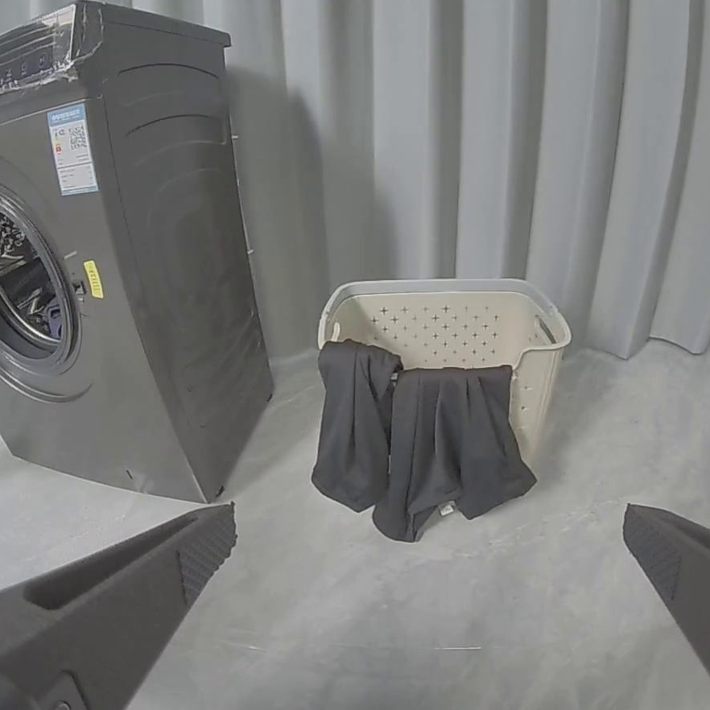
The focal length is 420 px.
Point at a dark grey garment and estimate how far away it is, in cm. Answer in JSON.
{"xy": [350, 474], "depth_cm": 54.5}
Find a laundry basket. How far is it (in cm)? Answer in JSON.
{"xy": [436, 324], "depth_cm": 82.4}
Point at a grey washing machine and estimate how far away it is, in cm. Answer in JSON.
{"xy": [66, 160], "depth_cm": 41.6}
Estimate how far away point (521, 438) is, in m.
0.660
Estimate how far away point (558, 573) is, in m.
0.591
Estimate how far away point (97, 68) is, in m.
0.391
